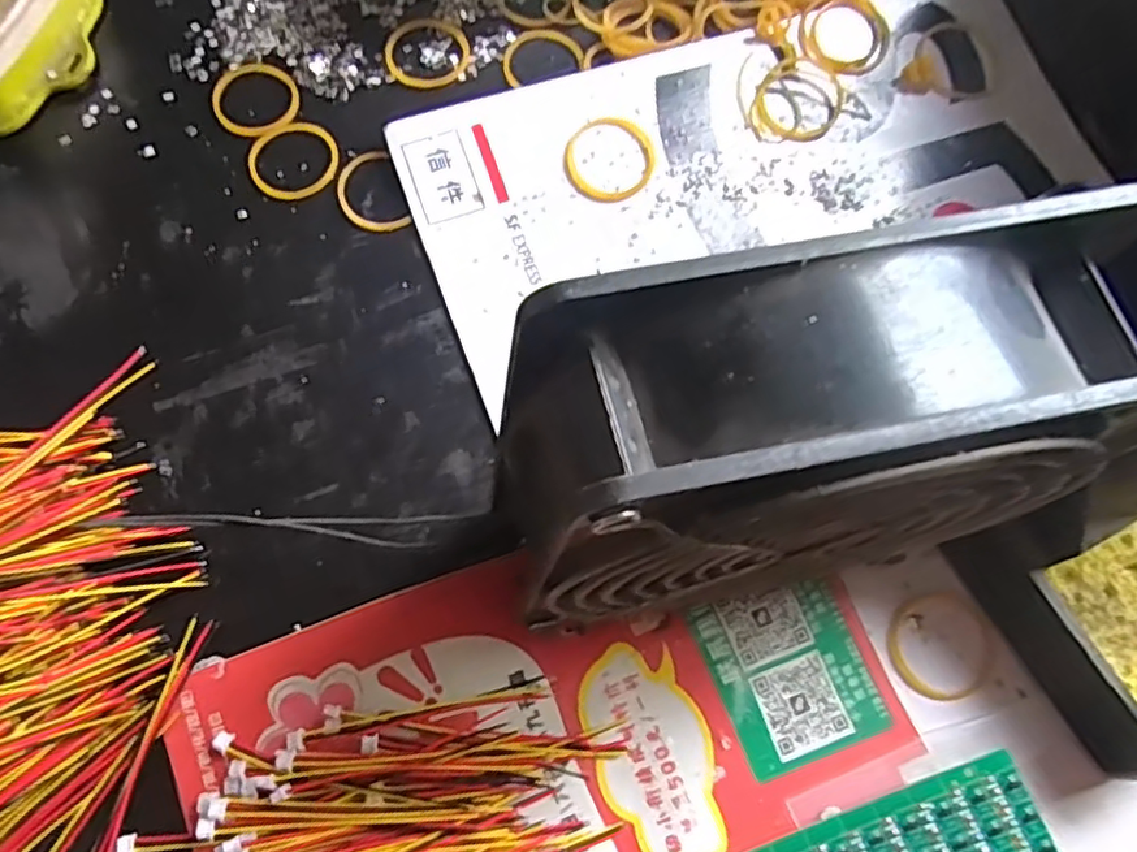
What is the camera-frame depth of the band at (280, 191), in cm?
26.7
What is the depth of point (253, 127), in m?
0.271
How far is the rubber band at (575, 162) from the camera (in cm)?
26.9
